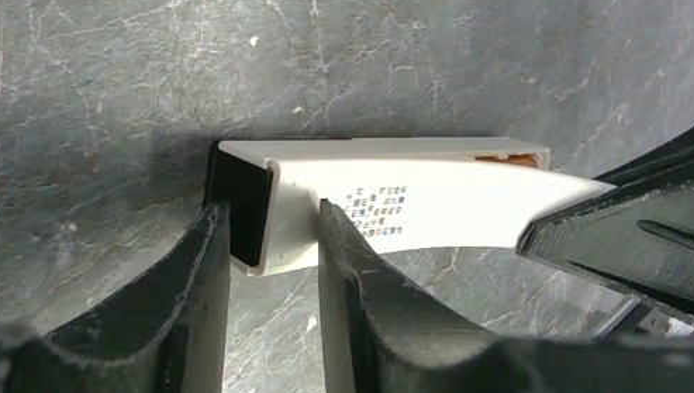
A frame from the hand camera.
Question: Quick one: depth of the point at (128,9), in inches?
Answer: about 4.9 inches

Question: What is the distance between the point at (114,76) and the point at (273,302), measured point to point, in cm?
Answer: about 8.8 centimetres

